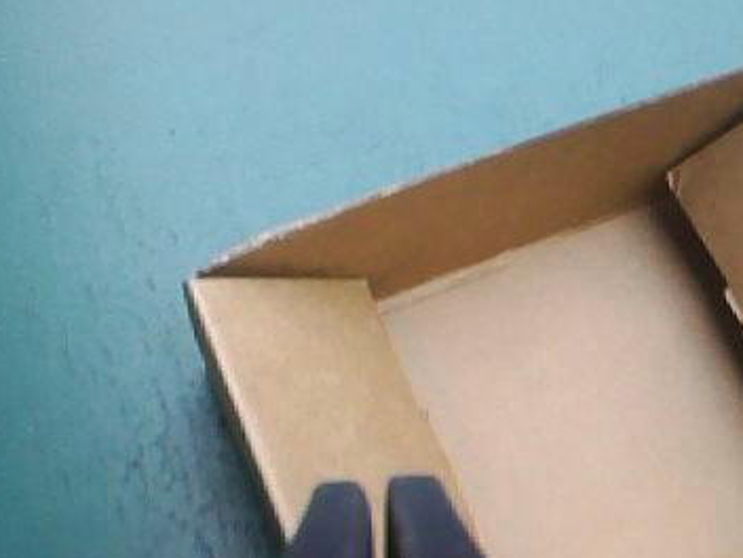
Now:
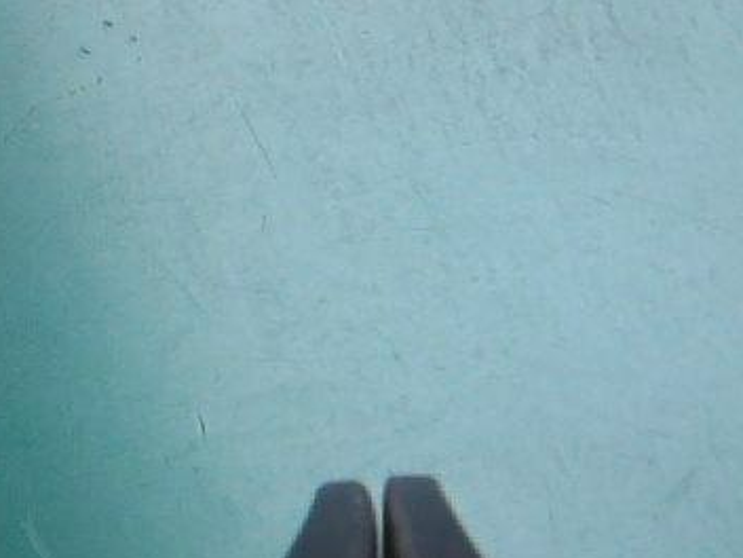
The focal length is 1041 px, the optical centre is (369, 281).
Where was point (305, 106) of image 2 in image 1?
out of view
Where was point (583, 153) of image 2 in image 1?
out of view
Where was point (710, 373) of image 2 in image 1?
out of view
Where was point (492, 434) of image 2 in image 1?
out of view
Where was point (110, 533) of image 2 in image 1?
out of view
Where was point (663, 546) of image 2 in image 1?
out of view
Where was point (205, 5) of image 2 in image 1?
out of view
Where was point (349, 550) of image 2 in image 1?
on the gripper
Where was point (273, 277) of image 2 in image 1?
out of view
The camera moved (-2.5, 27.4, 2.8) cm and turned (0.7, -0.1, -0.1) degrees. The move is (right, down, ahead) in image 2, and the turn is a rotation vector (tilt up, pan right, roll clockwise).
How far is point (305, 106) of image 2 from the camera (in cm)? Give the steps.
Same point in image 1: out of view, so can't triangulate
Depth by eye ≈ 35.6 cm
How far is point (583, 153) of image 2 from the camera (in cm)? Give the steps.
Same point in image 1: out of view, so can't triangulate
Depth by eye ≈ 35.7 cm
